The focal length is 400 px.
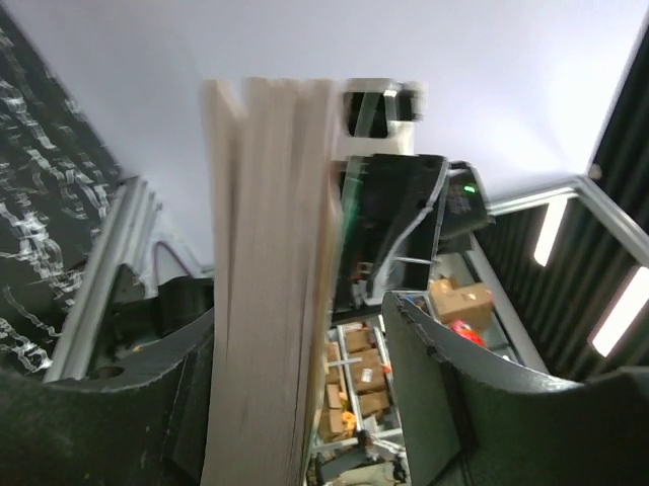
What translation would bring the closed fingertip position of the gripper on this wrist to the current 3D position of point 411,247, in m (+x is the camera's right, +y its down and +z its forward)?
(0.063, -0.019, 0.133)

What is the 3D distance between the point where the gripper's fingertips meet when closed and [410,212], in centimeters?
13.8

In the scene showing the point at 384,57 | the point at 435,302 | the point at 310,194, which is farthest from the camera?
the point at 435,302

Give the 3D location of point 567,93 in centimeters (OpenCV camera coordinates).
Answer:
(46.6, -29.6, 75.5)

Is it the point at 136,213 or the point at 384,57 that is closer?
the point at 384,57

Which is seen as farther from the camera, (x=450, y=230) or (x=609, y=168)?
(x=609, y=168)

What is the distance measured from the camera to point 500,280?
4.129m

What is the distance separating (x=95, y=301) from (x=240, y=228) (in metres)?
0.523

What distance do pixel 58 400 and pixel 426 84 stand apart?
754 millimetres

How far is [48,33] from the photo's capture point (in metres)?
0.547

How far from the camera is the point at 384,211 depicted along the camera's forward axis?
0.940 ft

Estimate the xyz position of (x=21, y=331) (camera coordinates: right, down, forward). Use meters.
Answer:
(-0.319, 0.089, 0.410)

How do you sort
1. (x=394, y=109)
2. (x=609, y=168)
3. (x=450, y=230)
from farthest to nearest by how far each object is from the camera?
(x=609, y=168)
(x=450, y=230)
(x=394, y=109)

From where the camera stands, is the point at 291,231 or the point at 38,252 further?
the point at 38,252

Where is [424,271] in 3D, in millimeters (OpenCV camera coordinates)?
(72, 18, 289)

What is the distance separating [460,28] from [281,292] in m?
0.682

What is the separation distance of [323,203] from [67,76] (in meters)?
0.661

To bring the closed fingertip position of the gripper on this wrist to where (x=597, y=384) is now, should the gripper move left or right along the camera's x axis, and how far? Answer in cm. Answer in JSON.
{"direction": "right", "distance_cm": 2.5}

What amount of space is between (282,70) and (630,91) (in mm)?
2303

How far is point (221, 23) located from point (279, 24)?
85mm

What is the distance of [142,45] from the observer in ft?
1.897

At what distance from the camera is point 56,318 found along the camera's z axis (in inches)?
18.15

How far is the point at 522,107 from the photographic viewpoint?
76.0cm

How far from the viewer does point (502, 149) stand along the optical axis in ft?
2.690

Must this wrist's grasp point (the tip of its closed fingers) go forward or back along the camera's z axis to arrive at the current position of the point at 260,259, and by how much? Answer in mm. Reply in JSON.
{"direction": "back", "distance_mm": 41}

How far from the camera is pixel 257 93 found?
10.6 centimetres

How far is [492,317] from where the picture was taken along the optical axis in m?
4.035
